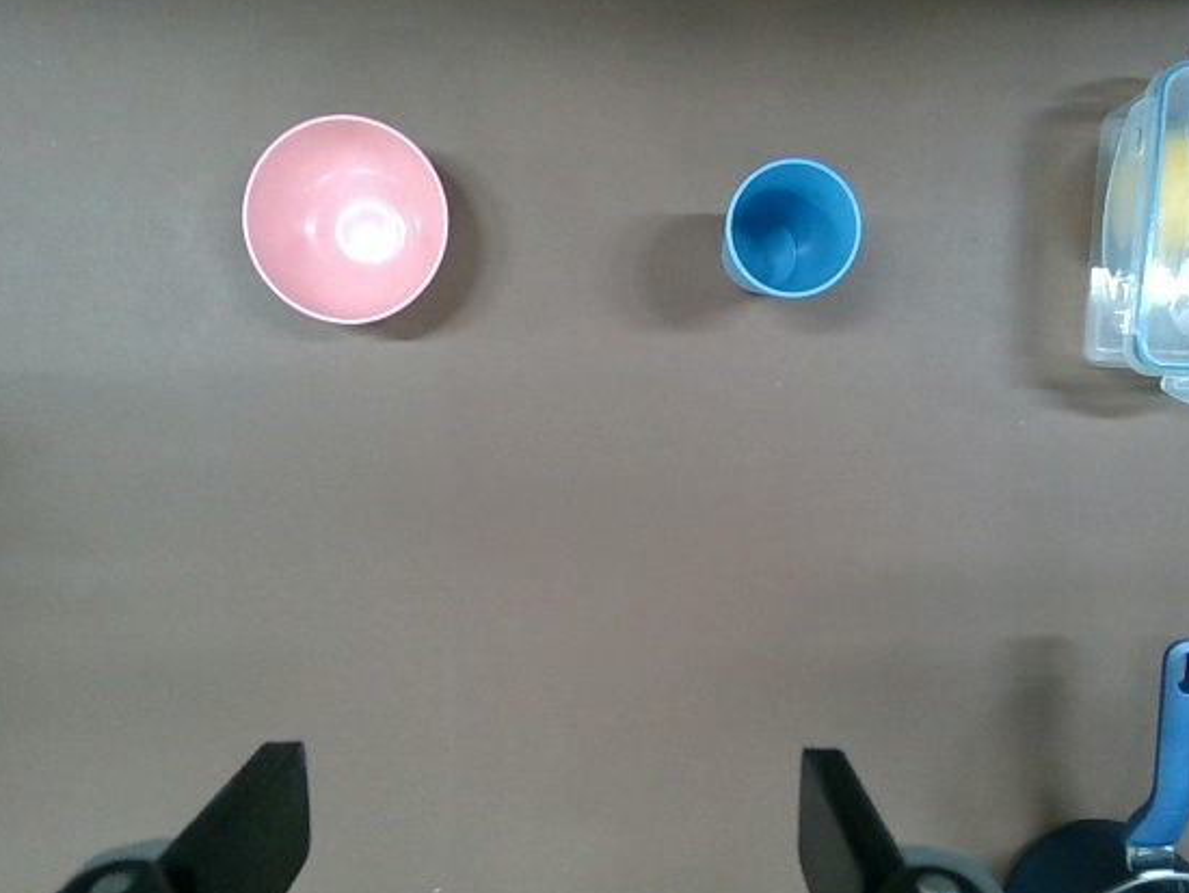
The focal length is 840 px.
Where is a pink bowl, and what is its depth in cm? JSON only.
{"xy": [344, 208], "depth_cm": 58.5}
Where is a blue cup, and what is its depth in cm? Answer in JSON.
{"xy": [792, 241], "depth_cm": 60.7}
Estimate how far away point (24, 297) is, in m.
0.600
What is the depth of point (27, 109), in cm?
58.8
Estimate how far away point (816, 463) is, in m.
0.626
